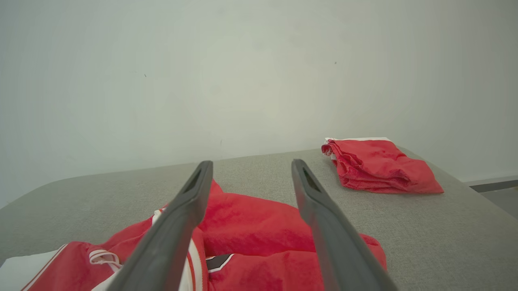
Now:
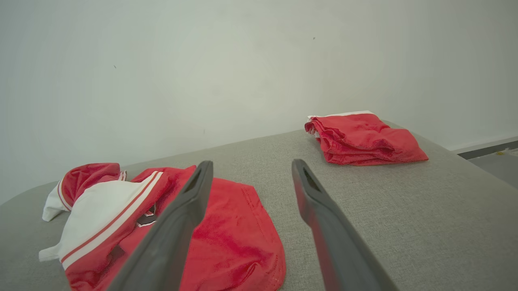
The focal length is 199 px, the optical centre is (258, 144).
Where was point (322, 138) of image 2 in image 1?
[339, 161]
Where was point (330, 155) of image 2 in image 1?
[346, 179]
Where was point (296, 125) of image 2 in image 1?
[313, 145]
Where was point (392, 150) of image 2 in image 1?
[408, 181]
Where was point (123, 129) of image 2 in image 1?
[145, 133]
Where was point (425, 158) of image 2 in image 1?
[441, 191]
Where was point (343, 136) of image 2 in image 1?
[360, 162]
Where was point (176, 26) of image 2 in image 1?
[206, 42]
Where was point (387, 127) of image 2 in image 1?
[403, 155]
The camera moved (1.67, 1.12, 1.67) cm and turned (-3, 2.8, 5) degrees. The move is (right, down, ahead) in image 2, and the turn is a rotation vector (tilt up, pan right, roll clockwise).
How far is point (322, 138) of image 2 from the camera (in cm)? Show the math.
Match in image 1: (339, 161)
Lens distortion: small
With the camera's turn undone = (339, 161) rotated by (3, -2.8, -5) degrees = (328, 144)
Parallax in x = 328 - 322 = 6 px, too small to triangulate
Depth ≈ 33.3 cm
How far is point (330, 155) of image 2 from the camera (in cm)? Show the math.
Match in image 1: (346, 179)
Lens distortion: small
With the camera's turn undone = (346, 179) rotated by (3, -2.8, -5) degrees = (336, 161)
Parallax in x = 336 - 330 = 6 px, too small to triangulate
Depth ≈ 32.2 cm
